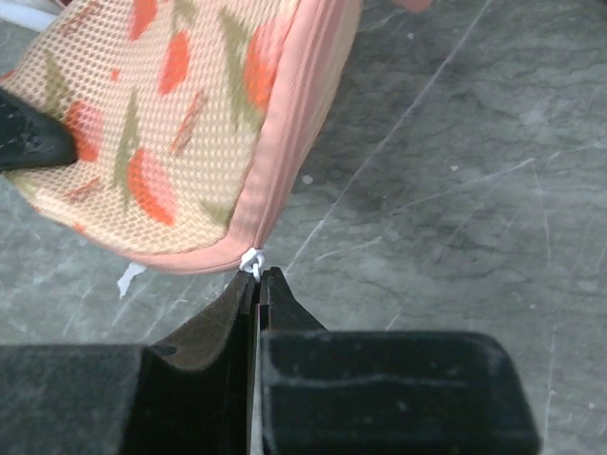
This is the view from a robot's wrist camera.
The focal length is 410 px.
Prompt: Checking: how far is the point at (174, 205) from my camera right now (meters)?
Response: About 0.148 m

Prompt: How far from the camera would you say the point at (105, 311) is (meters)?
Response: About 0.304 m

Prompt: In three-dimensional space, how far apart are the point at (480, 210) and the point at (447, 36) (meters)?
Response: About 0.131 m

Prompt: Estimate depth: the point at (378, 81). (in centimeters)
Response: About 30.2 cm

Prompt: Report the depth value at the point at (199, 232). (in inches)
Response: About 5.6 in

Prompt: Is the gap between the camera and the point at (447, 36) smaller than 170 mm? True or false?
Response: False

